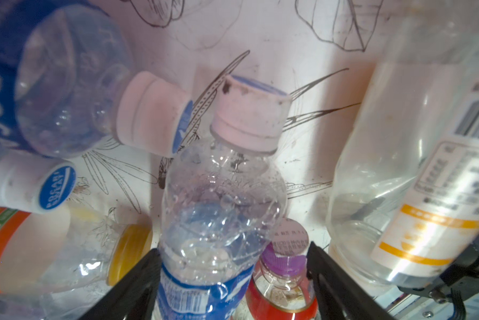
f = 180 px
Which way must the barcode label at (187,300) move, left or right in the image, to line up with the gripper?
right
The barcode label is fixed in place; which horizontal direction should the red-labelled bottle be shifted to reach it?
left
